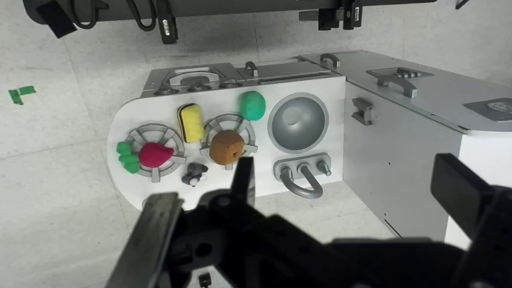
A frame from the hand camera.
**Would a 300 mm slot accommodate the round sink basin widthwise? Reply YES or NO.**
YES

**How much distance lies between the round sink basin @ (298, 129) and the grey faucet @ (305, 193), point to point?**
171 mm

